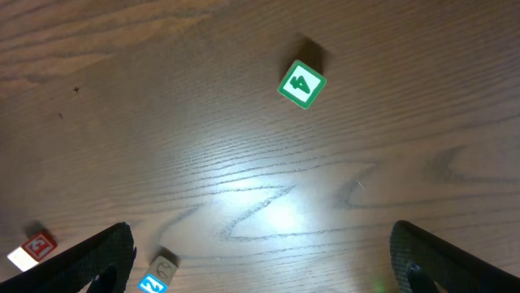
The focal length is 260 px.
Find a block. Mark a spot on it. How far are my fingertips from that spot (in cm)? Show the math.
Where the fingertips would meet: pixel (257, 242), depth ≈ 9.5 cm
Block: pixel (302, 84), depth ≈ 21.3 cm
Ahead = object depth − fingertip depth = 21.3 − 9.5 = 11.8 cm
Right of the fingertips ≈ 3.7 cm
Down from the fingertips ≈ -8.4 cm
Straight-line distance = √(ahead² + right² + down²) = √(11.8² + 3.7² + (-8.4)²) = 14.9 cm
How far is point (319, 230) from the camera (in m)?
0.293
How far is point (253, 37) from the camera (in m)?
0.234
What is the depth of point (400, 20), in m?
0.216
